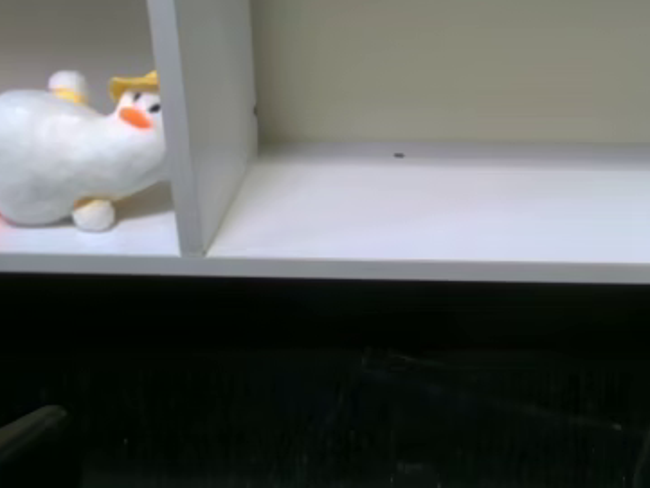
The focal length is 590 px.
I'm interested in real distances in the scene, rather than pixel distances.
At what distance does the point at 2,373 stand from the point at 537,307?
354 millimetres

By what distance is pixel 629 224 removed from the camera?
34.6cm

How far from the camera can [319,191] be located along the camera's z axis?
394mm

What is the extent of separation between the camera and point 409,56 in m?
0.440

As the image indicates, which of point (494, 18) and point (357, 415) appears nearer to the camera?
point (357, 415)

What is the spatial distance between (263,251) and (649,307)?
27.1cm

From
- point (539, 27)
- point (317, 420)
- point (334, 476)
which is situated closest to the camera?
point (334, 476)

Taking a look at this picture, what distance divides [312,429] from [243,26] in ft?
0.889

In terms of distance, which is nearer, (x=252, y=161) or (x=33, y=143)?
(x=33, y=143)

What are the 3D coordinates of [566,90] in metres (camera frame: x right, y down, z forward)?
(0.186, -0.118, 0.443)

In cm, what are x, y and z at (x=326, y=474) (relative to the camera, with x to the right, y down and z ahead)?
(0.1, 11.8, 30.1)

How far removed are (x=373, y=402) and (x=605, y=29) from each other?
31.6cm

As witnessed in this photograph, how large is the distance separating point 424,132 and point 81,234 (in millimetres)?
265

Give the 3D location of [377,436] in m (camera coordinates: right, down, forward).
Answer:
(0.029, 0.106, 0.323)

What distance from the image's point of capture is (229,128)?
37.2 cm

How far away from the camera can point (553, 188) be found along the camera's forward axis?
0.393m

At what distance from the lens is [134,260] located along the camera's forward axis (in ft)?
1.068

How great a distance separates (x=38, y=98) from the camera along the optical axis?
33.5 cm

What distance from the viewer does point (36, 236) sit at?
1.121ft

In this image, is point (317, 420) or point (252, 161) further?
point (252, 161)

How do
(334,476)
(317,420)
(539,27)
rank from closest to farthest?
1. (334,476)
2. (317,420)
3. (539,27)

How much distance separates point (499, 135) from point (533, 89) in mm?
44

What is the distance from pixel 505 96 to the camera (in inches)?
17.64
